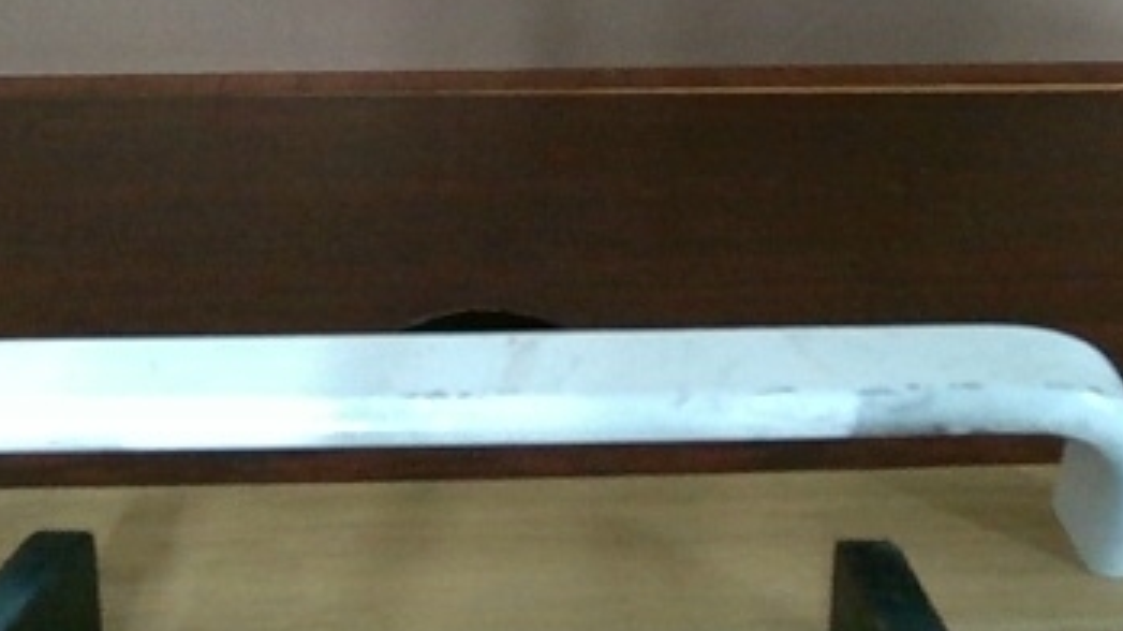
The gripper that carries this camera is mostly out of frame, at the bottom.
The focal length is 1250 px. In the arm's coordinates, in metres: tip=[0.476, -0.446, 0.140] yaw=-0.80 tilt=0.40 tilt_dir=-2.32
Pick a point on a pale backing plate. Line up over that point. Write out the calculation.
Pale backing plate: at (474, 552)
Spot straight below the gripper: (466, 607)
Gap right in the image ≈ 0.001 m
Gap up in the image ≈ 0.006 m
Image right, in the arm's axes = (cos(yaw), sin(yaw)) = (cos(-0.80), sin(-0.80)) = (0.697, -0.717)
Image up, in the arm's axes = (-sin(yaw), cos(yaw)) = (0.717, 0.697)
Move = gap right · image right + gap up · image up = 0.001 · (0.697, -0.717) + 0.006 · (0.717, 0.697) = (0.005, 0.003) m
New position = tip + move = (0.476, -0.446) + (0.005, 0.003) = (0.481, -0.443) m
Distance to move = √(0.005² + 0.003²) = 0.006 m
Lined up before the move (within 0.02 m)? 0.006 < 0.02, so yes
